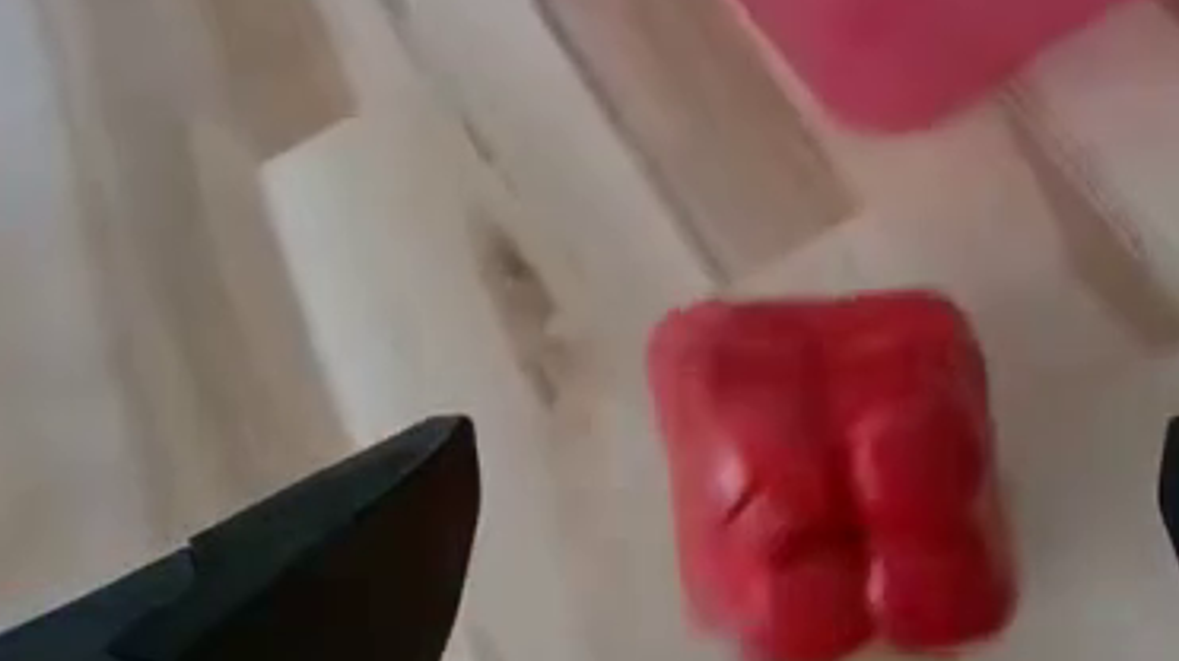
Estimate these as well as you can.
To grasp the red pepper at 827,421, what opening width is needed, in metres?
Approximately 0.048 metres.
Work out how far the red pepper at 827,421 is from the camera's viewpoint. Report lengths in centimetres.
Depth: 15.3 centimetres.
